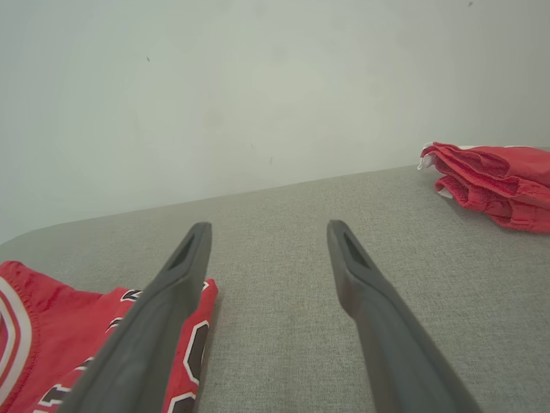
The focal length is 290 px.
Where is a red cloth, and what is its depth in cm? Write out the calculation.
Position in the image: (543, 195)
Edge pixels: (537, 232), (541, 150)
Size in the image = √((541 − 537)² + (232 − 150)²) = 82 px
Real size ≈ 7.2 cm
Depth = focal length × real size ÷ size in the image = 290 × 7.2 ÷ 82 = 25.5 cm
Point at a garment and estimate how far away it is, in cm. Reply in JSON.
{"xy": [43, 325], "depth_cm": 22.7}
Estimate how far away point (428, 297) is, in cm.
21.6
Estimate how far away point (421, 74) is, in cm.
52.2
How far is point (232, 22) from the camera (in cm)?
51.7
